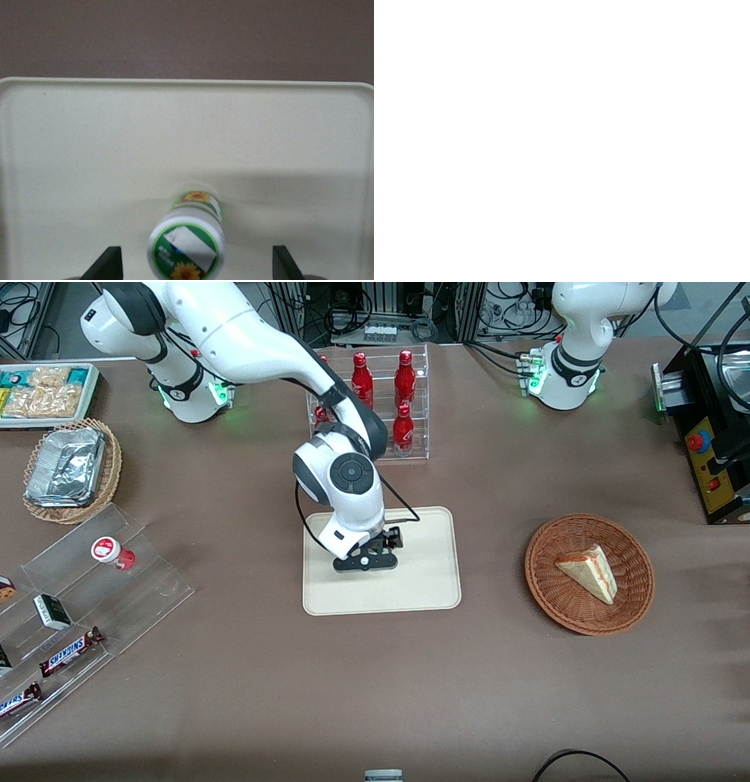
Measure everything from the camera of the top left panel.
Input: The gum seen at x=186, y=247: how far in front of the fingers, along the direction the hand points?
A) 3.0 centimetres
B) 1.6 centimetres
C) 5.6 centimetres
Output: B) 1.6 centimetres
